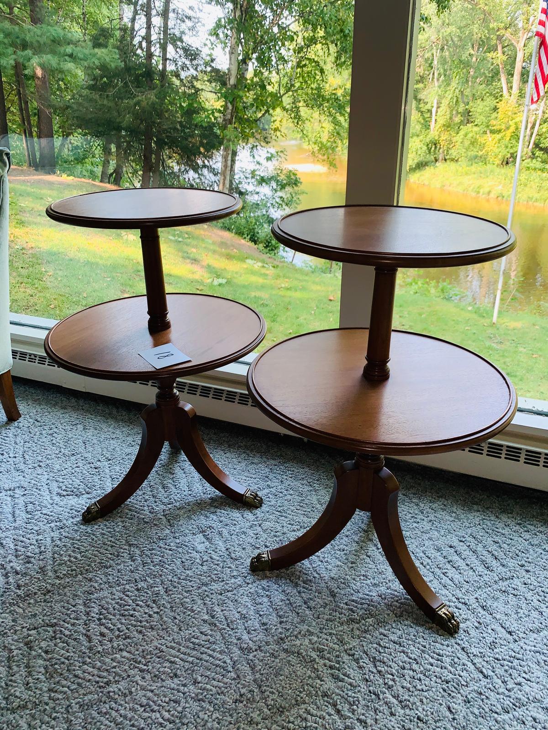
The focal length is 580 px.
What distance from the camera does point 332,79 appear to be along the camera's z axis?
5.74 feet

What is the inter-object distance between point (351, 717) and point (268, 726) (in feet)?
0.57

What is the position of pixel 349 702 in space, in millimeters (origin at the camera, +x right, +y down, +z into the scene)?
(161, 725, 1236)

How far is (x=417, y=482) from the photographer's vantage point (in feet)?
6.30

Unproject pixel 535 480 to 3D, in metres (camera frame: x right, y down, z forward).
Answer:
(0.81, 0.36, 1.79)

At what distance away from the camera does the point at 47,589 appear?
1513mm

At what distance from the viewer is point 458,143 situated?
1681mm

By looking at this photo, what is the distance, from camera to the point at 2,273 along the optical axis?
2.01 metres

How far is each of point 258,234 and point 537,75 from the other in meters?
0.97

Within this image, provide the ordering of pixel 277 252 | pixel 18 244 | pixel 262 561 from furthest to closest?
pixel 18 244 → pixel 277 252 → pixel 262 561

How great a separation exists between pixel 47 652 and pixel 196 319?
3.07ft

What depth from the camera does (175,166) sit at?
2070mm

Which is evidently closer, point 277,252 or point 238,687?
point 238,687

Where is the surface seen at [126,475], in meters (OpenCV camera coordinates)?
(-0.46, 0.34, 1.78)

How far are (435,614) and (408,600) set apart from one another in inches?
4.0

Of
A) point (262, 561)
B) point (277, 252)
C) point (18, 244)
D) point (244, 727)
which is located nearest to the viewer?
point (244, 727)

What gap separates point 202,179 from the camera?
6.73ft

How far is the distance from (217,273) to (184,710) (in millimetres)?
1449

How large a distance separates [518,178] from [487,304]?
0.39m

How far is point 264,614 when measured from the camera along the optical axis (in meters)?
1.44

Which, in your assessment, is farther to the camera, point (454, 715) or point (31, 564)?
point (31, 564)

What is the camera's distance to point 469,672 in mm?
1298
